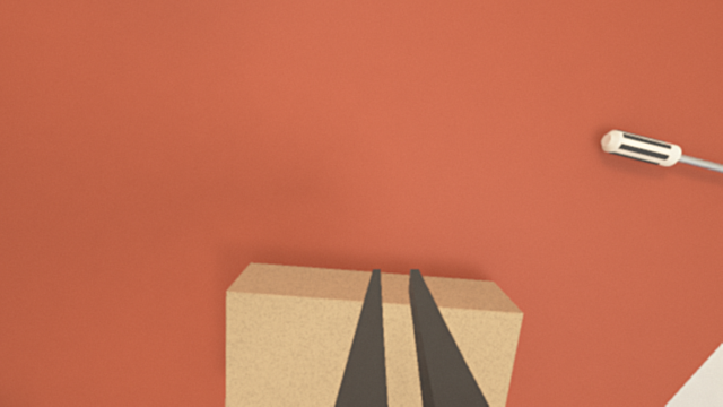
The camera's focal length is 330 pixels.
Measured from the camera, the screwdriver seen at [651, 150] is 20.6 centimetres away.
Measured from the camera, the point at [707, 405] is 133.7 centimetres away.
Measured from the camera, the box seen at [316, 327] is 19.4 centimetres away.
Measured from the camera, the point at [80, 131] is 21.4 centimetres away.
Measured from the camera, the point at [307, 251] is 23.2 centimetres away.
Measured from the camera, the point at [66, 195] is 22.2 centimetres away.
